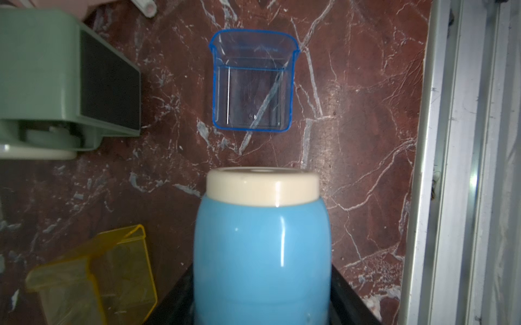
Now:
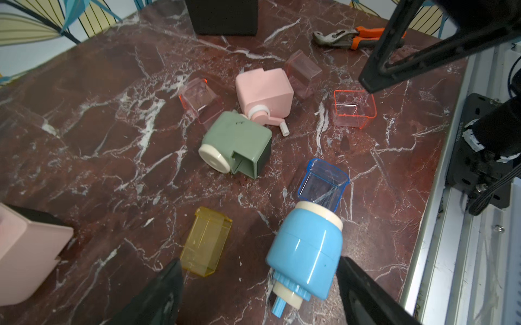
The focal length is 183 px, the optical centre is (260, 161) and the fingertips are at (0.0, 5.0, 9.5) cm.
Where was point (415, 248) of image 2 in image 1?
[422, 107]
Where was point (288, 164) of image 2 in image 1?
[186, 73]
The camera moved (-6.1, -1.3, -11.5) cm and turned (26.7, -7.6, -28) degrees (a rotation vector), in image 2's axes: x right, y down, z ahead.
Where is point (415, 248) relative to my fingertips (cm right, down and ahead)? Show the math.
Match in image 1: (422, 107)
Lens distortion: small
With the camera's turn undone = (422, 107) rotated by (-26.7, 7.6, 28) degrees = (473, 299)
Disparity in x = 473 − 415 = 58 px
Pixels from centre = 473 − 260 = 213 px
Depth = (focal length × move right − pixels from centre × move ahead) / disparity = (183 × (-6.1) − 213 × (-11.5)) / 58 = (-1116.3 − (-2449.5)) / 58 = 1333.2 / 58 = 23.0 cm
Right of the camera ≈ 19.7 cm
Down from the camera ≈ 10.3 cm
From the fingertips = (right, down, depth) − fingertips = (19.7, 10.3, 23.0) − (0.0, 5.0, 9.5) = (19.7, 5.3, 13.5) cm
Would closing now pinch that exact spot? no
